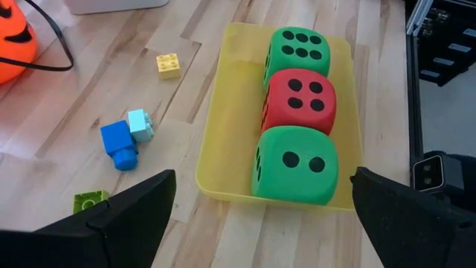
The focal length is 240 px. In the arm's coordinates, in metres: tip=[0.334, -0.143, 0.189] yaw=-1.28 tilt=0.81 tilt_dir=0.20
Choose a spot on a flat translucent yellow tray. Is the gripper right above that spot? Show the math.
Flat translucent yellow tray: at (222, 112)
Going straight down, the gripper lands at: (232, 226)
Gap right in the picture ≈ -0.018 m
Gap up in the picture ≈ 0.162 m
Picture right, in the arm's axes = (cos(yaw), sin(yaw)) = (cos(-1.28), sin(-1.28)) = (0.287, -0.958)
Picture up, in the arm's axes = (-sin(yaw), cos(yaw)) = (0.958, 0.287)
Move = gap right × picture right + gap up × picture up = -0.018 × (0.287, -0.958) + 0.162 × (0.958, 0.287) = (0.150, 0.064) m
Target = tip + move = (0.334, -0.143) + (0.150, 0.064) = (0.484, -0.079) m
Distance to move = √(0.150² + 0.064²) = 0.163 m
Lined up (within 0.02 m)? 0.163 ≥ 0.02, so no
